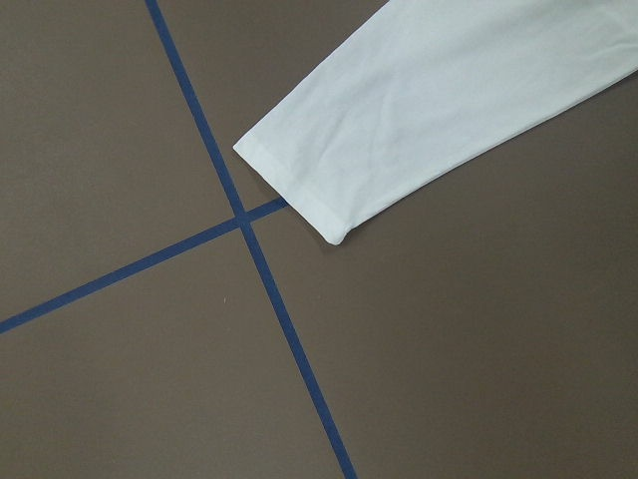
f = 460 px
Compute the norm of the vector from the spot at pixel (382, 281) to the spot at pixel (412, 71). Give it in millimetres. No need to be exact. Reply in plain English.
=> Measured in 3D, the distance from the spot at pixel (382, 281) to the spot at pixel (412, 71) is 183 mm.
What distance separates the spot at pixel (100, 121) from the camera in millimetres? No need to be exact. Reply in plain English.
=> In this image, the depth of the spot at pixel (100, 121) is roughly 426 mm.
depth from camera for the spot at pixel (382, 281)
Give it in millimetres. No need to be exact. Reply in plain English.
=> The z-distance from the camera to the spot at pixel (382, 281) is 398 mm.
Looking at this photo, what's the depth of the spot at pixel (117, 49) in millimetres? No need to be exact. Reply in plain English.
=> The spot at pixel (117, 49) appears at a camera distance of 426 mm.
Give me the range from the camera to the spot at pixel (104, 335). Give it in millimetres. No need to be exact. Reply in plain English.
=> The spot at pixel (104, 335) lies at roughly 419 mm from the camera.
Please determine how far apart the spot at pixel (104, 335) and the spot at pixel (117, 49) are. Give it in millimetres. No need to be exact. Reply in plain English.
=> A string stretched from the spot at pixel (104, 335) to the spot at pixel (117, 49) would measure 262 mm.
